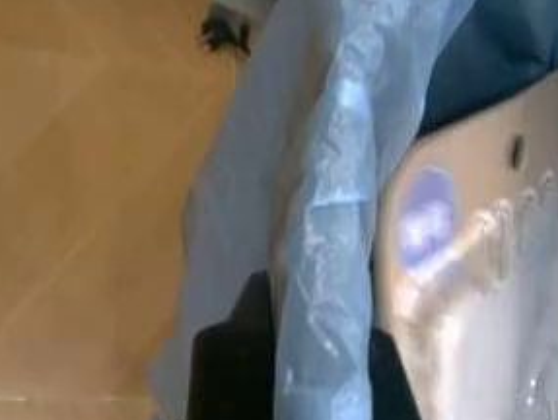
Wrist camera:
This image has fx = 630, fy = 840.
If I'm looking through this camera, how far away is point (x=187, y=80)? 992 mm
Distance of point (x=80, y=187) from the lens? 876 mm
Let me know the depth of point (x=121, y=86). 952 mm
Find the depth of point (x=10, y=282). 800 mm
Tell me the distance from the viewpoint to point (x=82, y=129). 909 mm
